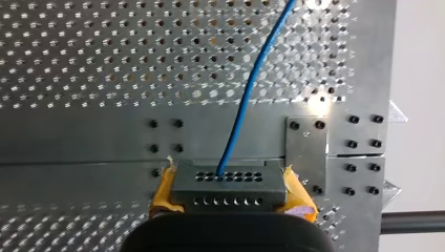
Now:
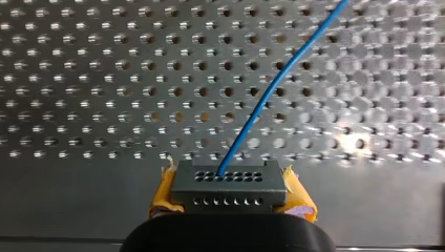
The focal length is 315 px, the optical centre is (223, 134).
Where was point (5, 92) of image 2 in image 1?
[5, 45]
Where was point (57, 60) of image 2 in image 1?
[42, 21]
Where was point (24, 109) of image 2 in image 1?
[22, 56]
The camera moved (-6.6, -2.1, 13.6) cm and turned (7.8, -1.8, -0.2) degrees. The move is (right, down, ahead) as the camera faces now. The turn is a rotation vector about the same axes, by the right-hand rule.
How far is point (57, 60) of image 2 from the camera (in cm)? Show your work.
Match in image 1: (42, 21)
Lens distortion: small
With the camera's turn undone = (42, 21) rotated by (-7.8, 1.8, 0.2) degrees = (62, 68)
Parallax in y = 68 − 60 = 8 px, too small to triangulate
Depth by eye ≈ 24.7 cm
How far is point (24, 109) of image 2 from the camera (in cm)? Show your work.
Match in image 1: (22, 56)
Lens distortion: small
With the camera's turn undone = (22, 56) rotated by (-7.8, 1.8, 0.2) degrees = (40, 101)
Parallax in x = 40 − 24 = 16 px
Pixels from centre = 40 − 223 = -183 px
Depth = (focal length × move right − pixels from centre × move ahead) ÷ parallax = (315 × (-6.6) − (-183) × 13.6) ÷ 16 = (-2079 − (-2488.8)) ÷ 16 = 409.8 ÷ 16 = 25.6 cm
